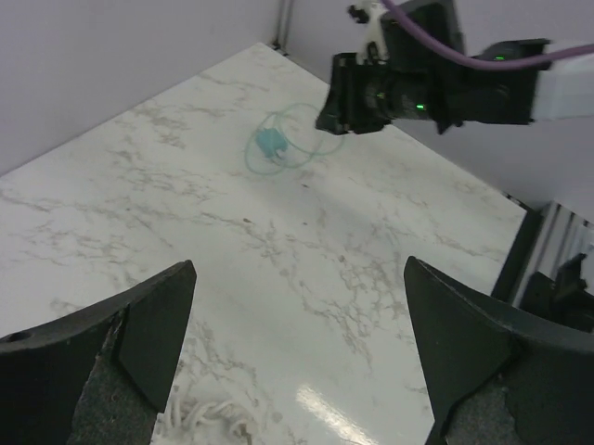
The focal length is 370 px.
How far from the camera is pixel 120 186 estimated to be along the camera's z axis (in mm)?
572

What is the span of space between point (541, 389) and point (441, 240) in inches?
23.96

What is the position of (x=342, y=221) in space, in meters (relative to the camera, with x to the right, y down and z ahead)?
(0.069, -0.004, 0.620)

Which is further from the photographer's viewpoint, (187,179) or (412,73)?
(187,179)

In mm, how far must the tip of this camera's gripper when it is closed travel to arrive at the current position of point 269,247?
419

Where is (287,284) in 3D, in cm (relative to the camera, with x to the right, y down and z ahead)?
(-2.2, 8.9, 53.7)

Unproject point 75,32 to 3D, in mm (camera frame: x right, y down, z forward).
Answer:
(-319, -269, 506)

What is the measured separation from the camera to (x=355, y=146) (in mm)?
729

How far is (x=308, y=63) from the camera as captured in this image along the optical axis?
903 mm

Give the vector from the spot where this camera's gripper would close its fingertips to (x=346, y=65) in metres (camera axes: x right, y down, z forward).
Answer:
(0.055, -0.209, 0.286)

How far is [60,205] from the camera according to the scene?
53.5 centimetres

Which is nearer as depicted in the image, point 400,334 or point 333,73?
point 333,73

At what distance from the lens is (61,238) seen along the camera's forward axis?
50.8 cm

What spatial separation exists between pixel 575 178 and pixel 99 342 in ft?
2.802

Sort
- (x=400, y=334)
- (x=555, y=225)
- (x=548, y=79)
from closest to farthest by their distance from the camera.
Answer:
(x=548, y=79)
(x=400, y=334)
(x=555, y=225)

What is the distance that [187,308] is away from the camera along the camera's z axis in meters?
0.142

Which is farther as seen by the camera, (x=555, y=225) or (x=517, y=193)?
(x=517, y=193)

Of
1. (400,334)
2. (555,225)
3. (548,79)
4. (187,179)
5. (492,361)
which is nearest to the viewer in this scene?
(492,361)

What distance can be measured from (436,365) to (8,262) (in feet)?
1.848

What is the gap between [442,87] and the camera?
367mm

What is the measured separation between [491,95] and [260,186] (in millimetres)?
387

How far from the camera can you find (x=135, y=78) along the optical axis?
63.8 centimetres

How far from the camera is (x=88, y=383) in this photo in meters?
0.077

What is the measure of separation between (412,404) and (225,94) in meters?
0.643

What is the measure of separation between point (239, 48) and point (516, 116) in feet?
2.160

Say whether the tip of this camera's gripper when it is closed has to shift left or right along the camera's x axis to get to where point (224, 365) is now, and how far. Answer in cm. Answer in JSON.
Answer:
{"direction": "left", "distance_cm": 9.8}

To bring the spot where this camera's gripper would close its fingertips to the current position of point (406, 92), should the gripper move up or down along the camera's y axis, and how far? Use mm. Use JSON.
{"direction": "up", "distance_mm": 161}
